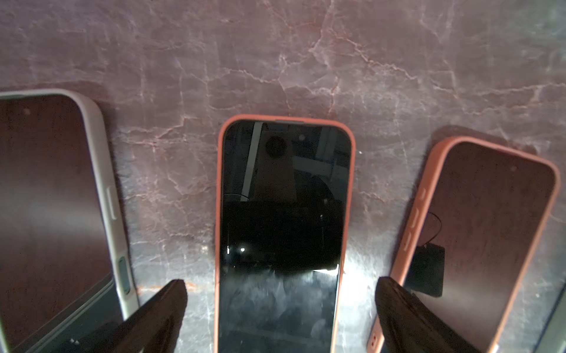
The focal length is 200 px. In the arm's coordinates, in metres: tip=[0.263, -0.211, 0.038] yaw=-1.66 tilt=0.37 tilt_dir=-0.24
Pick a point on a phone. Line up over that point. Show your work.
Phone: pixel (286, 159)
Going straight down, the gripper lands at: (278, 259)
Offset right in the picture: about 0.004 m
Offset up in the picture: about 0.056 m
Picture right, in the arm's axes = (cos(yaw), sin(yaw)) = (cos(-1.66), sin(-1.66)) = (-0.089, -0.996)
Picture up, in the arm's axes = (-sin(yaw), cos(yaw)) = (0.996, -0.089)
Move = offset right * picture right + offset up * picture up = 0.004 * (-0.089, -0.996) + 0.056 * (0.996, -0.089) = (0.055, -0.009) m
Goal = tip + move = (0.263, -0.211) + (0.055, -0.009) = (0.318, -0.220) m
Distance to move = sqrt(0.055^2 + (-0.009)^2) = 0.056 m
Lined up before the move (within 0.02 m)? 0.056 >= 0.02, so no
